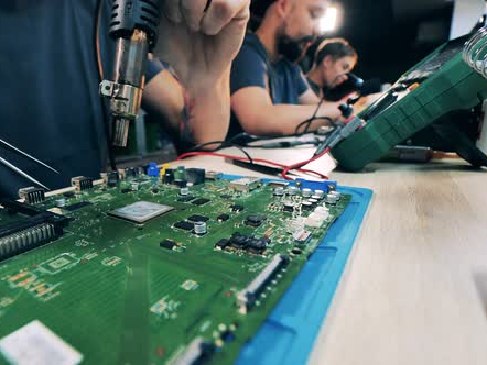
> which one is more distant the silver processor chip at (x=140, y=211) or the point at (x=2, y=80)
a) the point at (x=2, y=80)
b) the silver processor chip at (x=140, y=211)
a) the point at (x=2, y=80)
> Please tell me the depth of the point at (x=24, y=235) as seen from the camera.
a) 3.1 inches
b) 5.5 inches
b) 5.5 inches
> From the camera, how far is the point at (x=131, y=13)?
a) 21.6 inches
b) 9.9 inches
c) 14.6 inches
d) 6.7 inches
d) 6.7 inches
> What's the camera's distance to the point at (x=4, y=41)?
a) 16.9 inches
b) 10.2 inches
b) 10.2 inches
